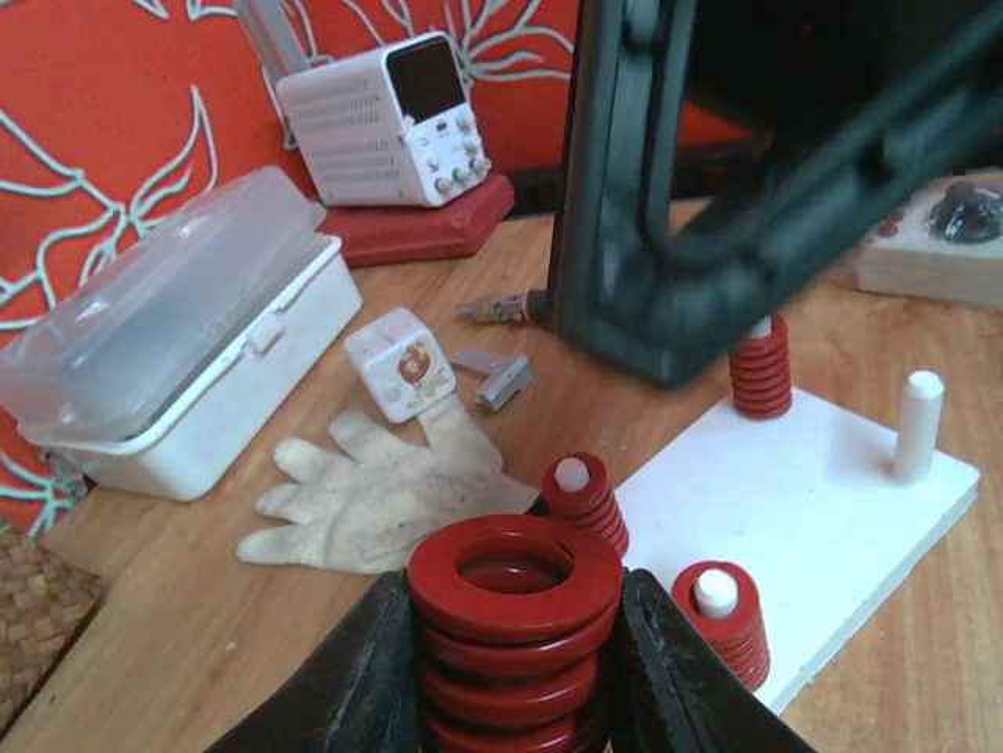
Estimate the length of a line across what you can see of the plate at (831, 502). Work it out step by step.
Real span ~ 12.3 cm
Opposite edges: (716, 404), (897, 587)
Span in the image = sqrt((897 - 716)**2 + (587 - 404)**2) = 257 px
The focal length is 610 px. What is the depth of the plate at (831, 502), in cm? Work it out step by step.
Depth = focal length * real span / span in the image = 610 * 12.3 / 257 = 29.2 cm
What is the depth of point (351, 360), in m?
0.42
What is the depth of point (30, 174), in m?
0.51
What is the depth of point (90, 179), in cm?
55.0
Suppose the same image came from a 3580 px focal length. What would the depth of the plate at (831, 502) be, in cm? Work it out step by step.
Depth = focal length * real span / span in the image = 3580 * 12.3 / 257 = 171.3 cm
